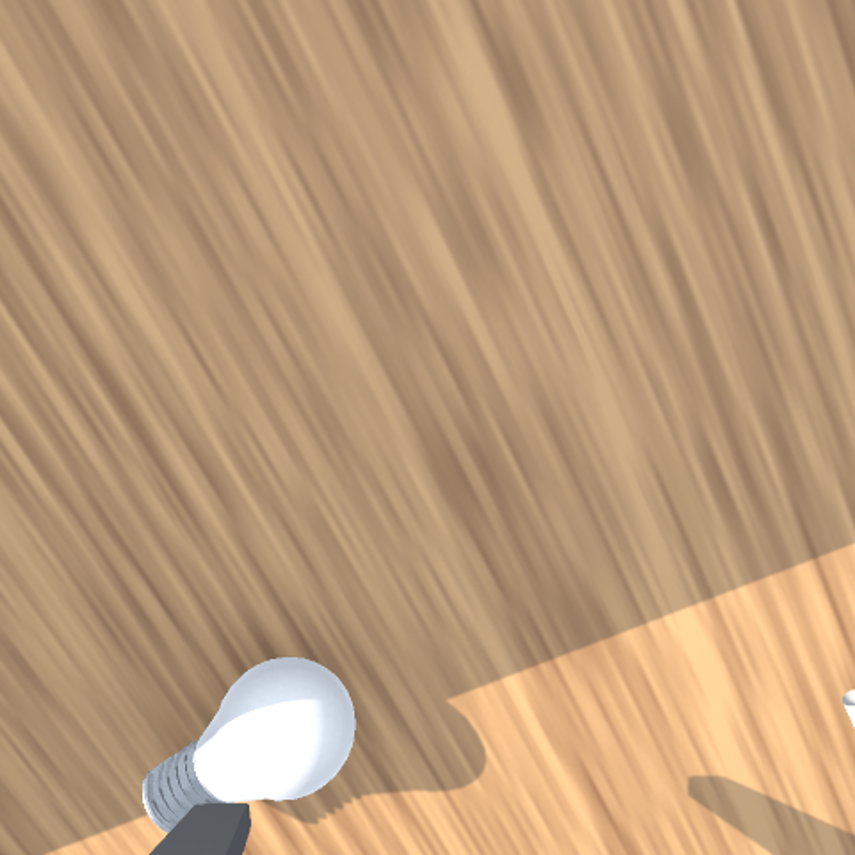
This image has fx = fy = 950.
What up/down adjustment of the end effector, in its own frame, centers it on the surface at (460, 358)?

In the wrist view, the vertical jog that puts the tool tip in line with the surface at (460, 358) is 4.5 cm up.

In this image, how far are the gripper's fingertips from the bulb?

The separation between the fingertips and the bulb measures 6.8 cm.

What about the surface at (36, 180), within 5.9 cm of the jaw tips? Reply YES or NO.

NO

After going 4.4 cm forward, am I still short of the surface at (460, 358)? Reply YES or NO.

YES

